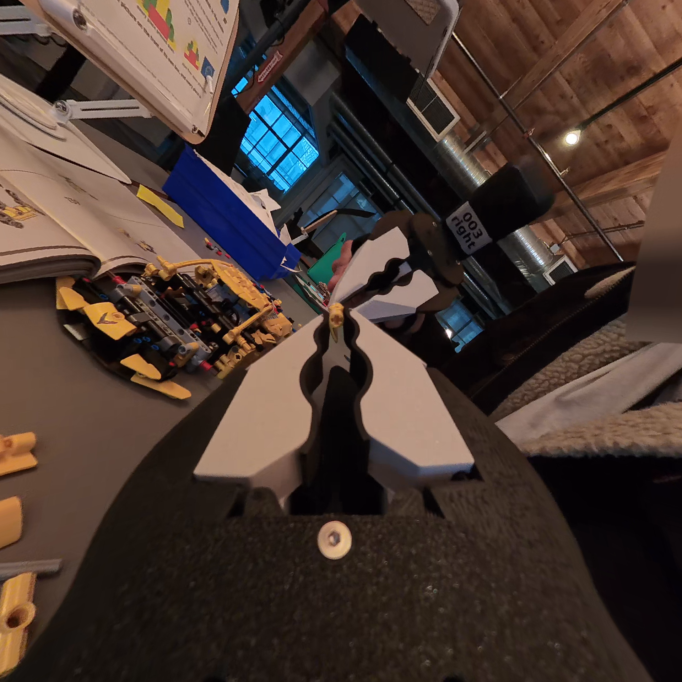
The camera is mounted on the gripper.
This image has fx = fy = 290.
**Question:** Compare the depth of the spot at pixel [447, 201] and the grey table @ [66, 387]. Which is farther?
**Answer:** The spot at pixel [447, 201].

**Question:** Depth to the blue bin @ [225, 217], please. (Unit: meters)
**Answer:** 0.597 meters.

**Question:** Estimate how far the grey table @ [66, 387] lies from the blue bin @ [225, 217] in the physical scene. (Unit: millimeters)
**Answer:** 531 millimeters.

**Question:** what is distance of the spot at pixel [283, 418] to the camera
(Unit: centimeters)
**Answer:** 7.7 centimeters.

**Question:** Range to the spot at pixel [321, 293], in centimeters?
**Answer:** 138.5 centimeters.

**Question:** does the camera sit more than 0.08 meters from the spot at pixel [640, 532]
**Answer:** Yes.

